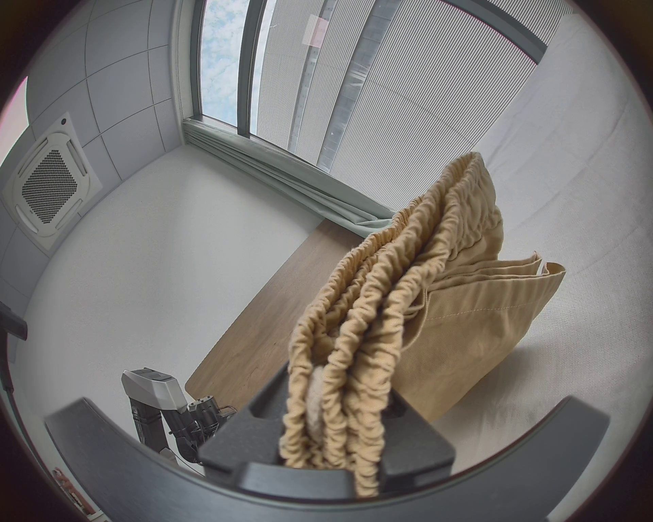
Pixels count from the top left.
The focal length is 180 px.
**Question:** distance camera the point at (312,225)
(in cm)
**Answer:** 134.5 cm

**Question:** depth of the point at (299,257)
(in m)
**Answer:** 1.161 m

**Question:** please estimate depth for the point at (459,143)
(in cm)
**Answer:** 64.1 cm

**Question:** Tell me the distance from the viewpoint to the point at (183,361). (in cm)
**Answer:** 70.7 cm

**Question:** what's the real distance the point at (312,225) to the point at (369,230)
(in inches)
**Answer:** 17.9 in

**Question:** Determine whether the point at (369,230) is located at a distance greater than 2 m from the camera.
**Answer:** No

